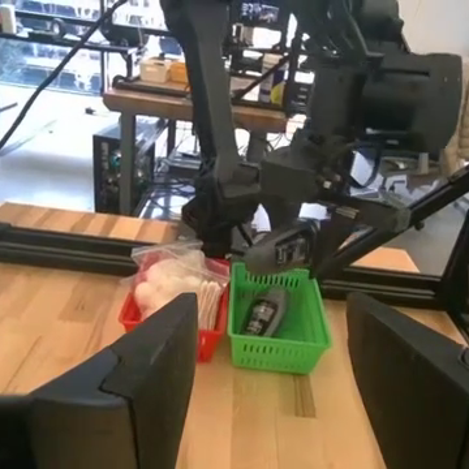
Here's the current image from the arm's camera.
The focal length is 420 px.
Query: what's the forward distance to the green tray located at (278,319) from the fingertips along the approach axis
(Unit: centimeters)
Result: Approximately 33.2 centimeters
